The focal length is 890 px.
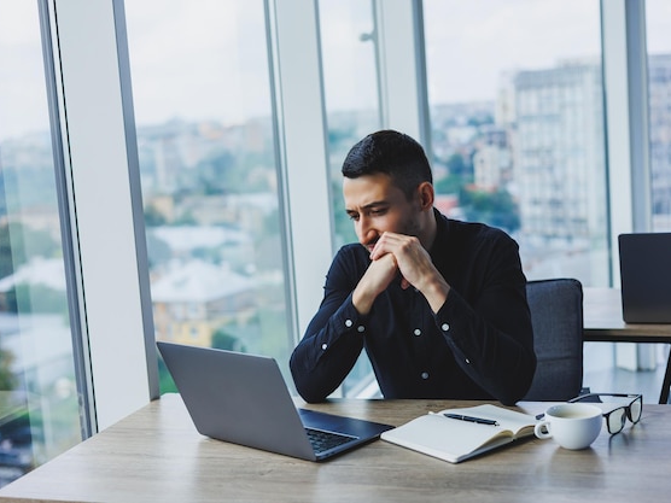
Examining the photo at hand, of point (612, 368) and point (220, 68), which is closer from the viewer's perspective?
point (220, 68)

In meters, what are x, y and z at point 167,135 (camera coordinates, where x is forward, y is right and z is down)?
(3.05, -0.57, -0.39)

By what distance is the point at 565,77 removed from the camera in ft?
17.3

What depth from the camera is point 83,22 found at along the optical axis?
7.56ft

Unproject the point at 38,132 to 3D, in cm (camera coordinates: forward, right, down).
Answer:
(237, -79, -32)

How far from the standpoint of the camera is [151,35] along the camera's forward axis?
9.75 feet

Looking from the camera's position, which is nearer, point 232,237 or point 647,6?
point 232,237

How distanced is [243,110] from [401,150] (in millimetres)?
1298

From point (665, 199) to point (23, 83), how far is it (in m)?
3.95

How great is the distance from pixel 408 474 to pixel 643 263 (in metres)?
1.45

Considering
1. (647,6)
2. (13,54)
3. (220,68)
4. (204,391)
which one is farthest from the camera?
(647,6)

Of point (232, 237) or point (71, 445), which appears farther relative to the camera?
point (232, 237)

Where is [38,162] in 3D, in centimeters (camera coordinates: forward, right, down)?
(236, -78, -24)

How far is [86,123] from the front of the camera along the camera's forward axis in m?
2.34

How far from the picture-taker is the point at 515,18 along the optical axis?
16.8 feet

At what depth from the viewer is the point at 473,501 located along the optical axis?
1.49 meters

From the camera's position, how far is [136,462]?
1853mm

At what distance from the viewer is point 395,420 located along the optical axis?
6.46 ft

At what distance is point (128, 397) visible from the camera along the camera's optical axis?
7.93 feet

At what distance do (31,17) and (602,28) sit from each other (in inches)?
147

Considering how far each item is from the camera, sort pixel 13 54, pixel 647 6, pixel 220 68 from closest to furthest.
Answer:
pixel 13 54
pixel 220 68
pixel 647 6

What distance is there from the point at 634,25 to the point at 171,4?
9.82ft

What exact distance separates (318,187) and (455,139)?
161cm
